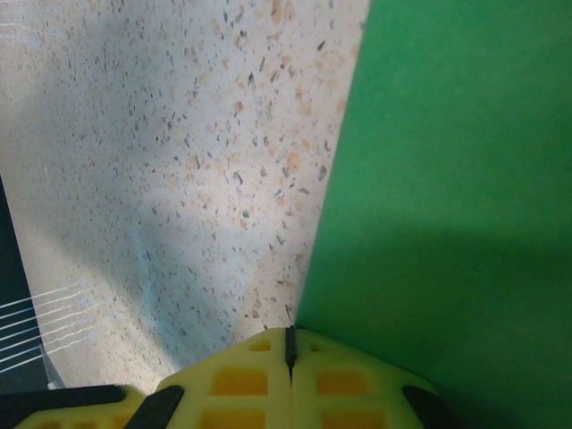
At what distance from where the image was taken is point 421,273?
2.52 inches

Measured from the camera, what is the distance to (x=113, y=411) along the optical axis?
0.11m

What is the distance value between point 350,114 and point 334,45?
0.047 feet

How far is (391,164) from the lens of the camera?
0.211ft

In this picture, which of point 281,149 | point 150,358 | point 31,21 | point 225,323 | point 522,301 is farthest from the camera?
point 31,21

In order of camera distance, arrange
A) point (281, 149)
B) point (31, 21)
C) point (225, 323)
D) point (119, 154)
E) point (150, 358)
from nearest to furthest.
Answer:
point (281, 149), point (225, 323), point (119, 154), point (150, 358), point (31, 21)

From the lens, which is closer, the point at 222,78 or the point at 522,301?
the point at 522,301

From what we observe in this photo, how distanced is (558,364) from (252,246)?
0.240 feet

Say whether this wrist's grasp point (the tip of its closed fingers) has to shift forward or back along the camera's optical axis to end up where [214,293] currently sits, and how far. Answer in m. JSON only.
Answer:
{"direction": "forward", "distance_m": 0.032}

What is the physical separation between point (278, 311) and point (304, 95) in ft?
0.19

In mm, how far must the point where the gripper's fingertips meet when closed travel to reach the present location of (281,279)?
18

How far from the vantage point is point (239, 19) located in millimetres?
87

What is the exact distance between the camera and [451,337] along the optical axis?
0.204ft

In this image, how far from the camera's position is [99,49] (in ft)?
0.51

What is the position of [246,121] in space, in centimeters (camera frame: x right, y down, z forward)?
(-1.1, -2.6, 9.3)

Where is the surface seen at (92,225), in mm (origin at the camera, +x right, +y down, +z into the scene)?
(-124, 5, 221)

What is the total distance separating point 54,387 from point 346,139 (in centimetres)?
71.9

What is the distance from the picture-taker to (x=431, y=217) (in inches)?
2.39

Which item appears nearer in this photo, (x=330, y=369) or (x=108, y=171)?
(x=330, y=369)

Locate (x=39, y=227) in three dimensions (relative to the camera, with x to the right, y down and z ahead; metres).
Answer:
(-0.265, 0.010, 0.371)

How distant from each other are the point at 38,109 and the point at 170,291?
0.21 meters

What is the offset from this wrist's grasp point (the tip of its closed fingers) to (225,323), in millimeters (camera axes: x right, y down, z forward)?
(-23, 3, 31)

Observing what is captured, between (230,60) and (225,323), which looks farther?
(225,323)

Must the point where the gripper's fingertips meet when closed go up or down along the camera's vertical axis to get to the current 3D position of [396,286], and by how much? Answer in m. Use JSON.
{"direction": "up", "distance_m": 0.021}

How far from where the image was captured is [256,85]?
88 millimetres

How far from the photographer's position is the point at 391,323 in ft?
0.23

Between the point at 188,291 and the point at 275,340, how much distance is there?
6.9 cm
